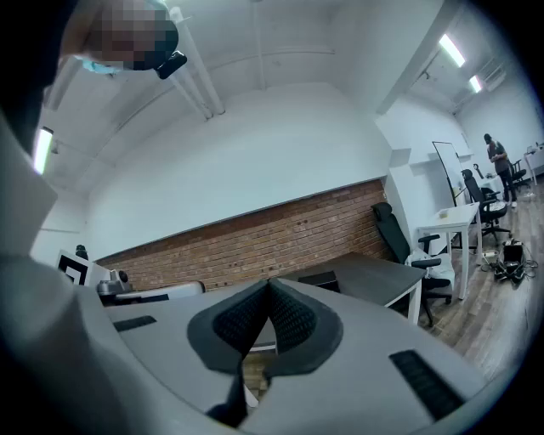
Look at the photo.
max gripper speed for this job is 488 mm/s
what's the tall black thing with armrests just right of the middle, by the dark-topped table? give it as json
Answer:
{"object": "office chair"}
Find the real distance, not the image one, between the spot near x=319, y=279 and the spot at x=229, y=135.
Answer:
Around 161 centimeters, point to point.
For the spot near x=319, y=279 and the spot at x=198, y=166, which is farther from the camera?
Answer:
The spot at x=198, y=166 sits farther back.
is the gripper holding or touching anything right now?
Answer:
the gripper doesn't seem to be holding anything.
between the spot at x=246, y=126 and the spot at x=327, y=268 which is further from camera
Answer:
Looks like the spot at x=246, y=126.
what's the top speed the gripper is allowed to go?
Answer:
the gripper can go up to 488 mm/s.
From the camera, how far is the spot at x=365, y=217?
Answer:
About 118 centimeters.
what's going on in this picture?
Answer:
it's a fisheye view from a gripper in a white-walled workspace with a strip of brick, some tables and office chairs, a person close by at the top left and another standing far off on the right.
